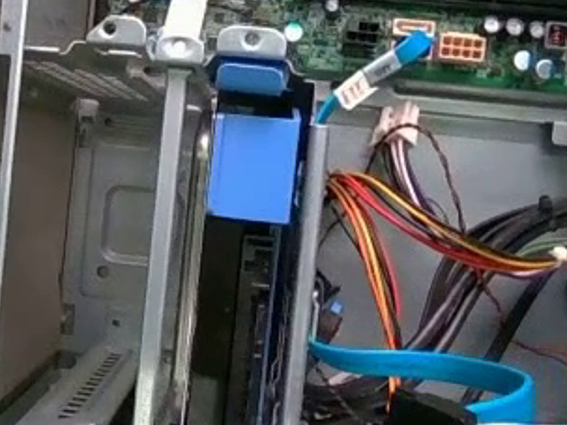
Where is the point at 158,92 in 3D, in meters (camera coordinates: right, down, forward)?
(-0.048, -0.046, 0.278)

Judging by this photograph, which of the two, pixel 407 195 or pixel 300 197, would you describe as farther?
pixel 407 195

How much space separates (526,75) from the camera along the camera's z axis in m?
0.329

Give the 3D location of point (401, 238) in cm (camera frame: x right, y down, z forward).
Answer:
(5.2, 1.1, 34.2)

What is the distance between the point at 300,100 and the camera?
0.644ft

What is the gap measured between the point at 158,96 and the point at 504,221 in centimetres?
14.3

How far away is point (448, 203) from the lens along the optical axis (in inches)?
13.47

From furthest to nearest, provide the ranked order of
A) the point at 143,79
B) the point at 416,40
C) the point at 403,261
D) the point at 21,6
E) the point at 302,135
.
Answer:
1. the point at 403,261
2. the point at 416,40
3. the point at 143,79
4. the point at 302,135
5. the point at 21,6

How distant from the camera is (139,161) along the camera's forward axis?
1.118 feet

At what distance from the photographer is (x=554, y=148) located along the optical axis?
13.52 inches

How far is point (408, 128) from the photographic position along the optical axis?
323mm

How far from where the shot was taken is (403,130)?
32.2 cm

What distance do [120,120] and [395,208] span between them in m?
0.132

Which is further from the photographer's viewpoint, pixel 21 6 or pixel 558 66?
pixel 558 66

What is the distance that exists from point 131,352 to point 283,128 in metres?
0.178

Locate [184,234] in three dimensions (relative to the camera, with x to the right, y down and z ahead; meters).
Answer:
(-0.027, 0.006, 0.195)

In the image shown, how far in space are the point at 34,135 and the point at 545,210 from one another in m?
0.193

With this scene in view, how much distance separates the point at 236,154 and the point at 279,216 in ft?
0.062

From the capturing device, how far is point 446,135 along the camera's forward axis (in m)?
0.341

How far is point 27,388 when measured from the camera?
0.890 ft

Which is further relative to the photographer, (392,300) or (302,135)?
(392,300)

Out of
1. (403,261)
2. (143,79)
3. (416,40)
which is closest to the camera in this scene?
(143,79)

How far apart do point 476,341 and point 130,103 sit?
189 millimetres
